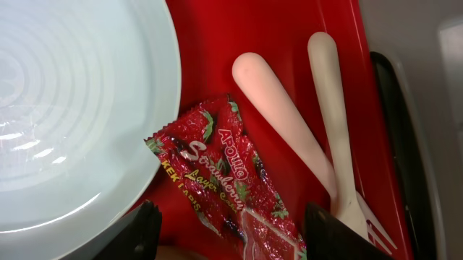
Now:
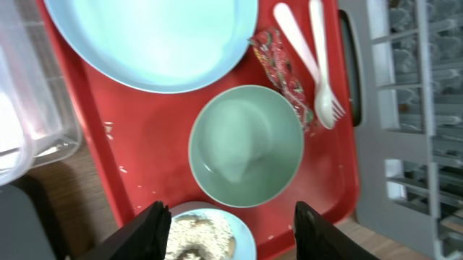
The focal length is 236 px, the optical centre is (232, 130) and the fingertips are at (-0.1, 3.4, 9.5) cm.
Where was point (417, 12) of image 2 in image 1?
out of view
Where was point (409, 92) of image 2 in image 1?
out of view
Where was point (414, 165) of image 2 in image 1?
out of view
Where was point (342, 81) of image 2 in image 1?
[388, 181]
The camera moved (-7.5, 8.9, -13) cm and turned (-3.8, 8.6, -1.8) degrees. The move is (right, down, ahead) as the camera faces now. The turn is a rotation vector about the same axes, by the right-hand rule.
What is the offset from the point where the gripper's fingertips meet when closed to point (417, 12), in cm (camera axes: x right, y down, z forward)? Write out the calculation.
Same point in image 1: out of view, so can't triangulate
Depth by eye ≈ 21.4 cm
Right of the camera ≈ 17.0 cm
Down from the camera ≈ -10.9 cm
Offset = (right, down, depth) - fingertips = (17.0, -10.9, 21.4) - (-0.1, 3.4, 9.5) = (17.1, -14.3, 11.9) cm
Between the fingers? no
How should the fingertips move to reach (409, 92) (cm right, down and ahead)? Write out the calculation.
Same point in image 1: out of view, so can't triangulate
Depth by eye ≈ 24.5 cm
Right of the camera ≈ 18.7 cm
Down from the camera ≈ -4.0 cm
Offset = (right, down, depth) - fingertips = (18.7, -4.0, 24.5) - (-0.1, 3.4, 9.5) = (18.8, -7.4, 15.0) cm
Between the fingers? no
